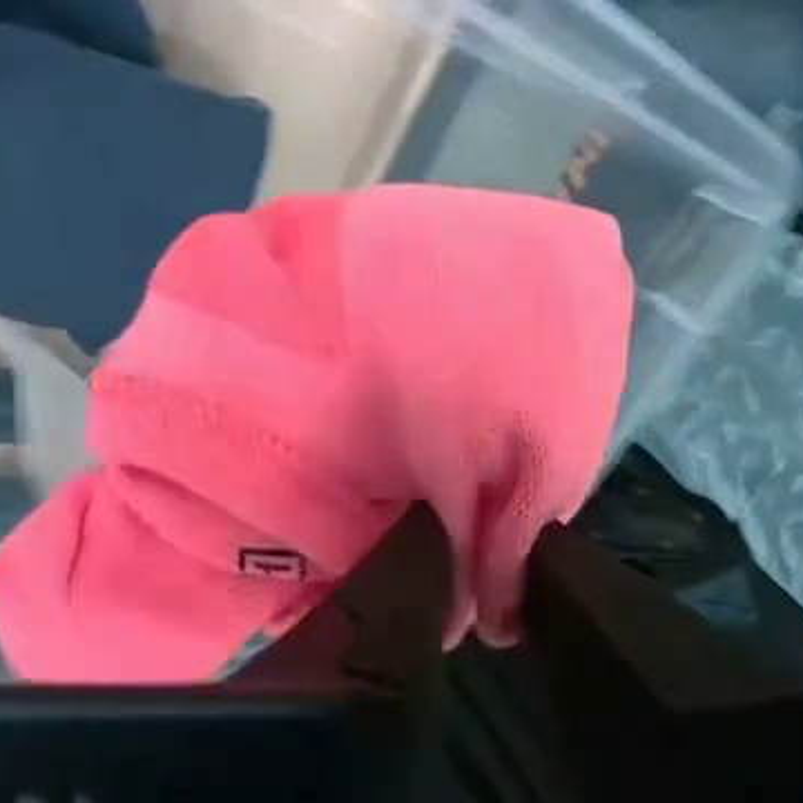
**Question:** Distance from the jaw tips to the cloth at 7,159 along the approach axis? (Unit: cm) Number only.
**Answer:** 11.5

**Question:** Checking alignment with the cloth at 7,159: does the arm go left or right?
**Answer:** left

**Question:** Please tell me if, in the camera image, the end effector must shift up or down to be aimed at the cloth at 7,159.
**Answer:** up

